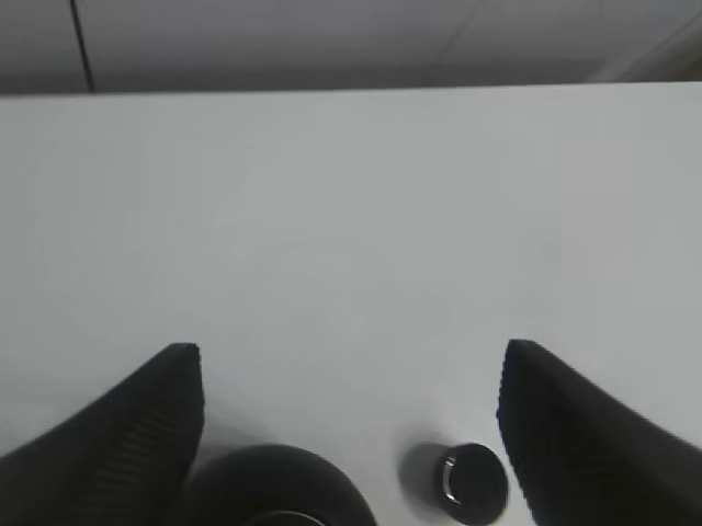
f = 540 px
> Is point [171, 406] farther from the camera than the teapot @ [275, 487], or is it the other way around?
The teapot @ [275, 487]
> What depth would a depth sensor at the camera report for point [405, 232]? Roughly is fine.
Approx. 44 centimeters
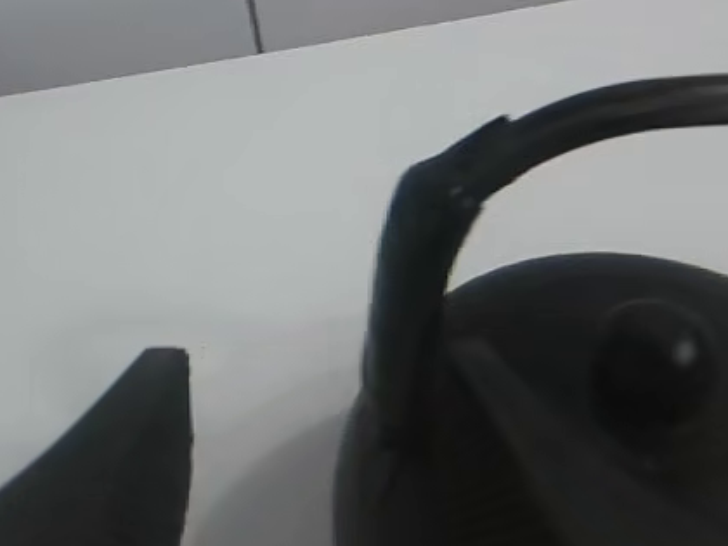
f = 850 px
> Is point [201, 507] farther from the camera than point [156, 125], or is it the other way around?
Point [156, 125]
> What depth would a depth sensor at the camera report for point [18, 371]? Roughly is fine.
Approx. 31 centimeters
